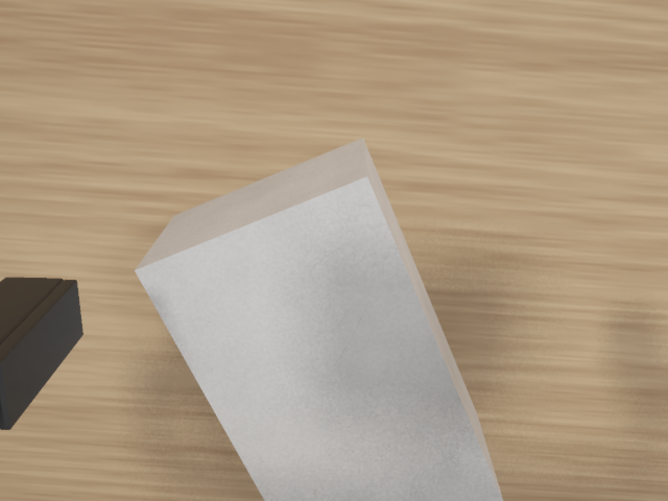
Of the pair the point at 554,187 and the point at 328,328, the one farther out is the point at 554,187.
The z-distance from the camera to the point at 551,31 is 16.9cm.
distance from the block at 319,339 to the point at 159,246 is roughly 4.2cm
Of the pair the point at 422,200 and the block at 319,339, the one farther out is the point at 422,200.
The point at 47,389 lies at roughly 20.6cm from the camera.
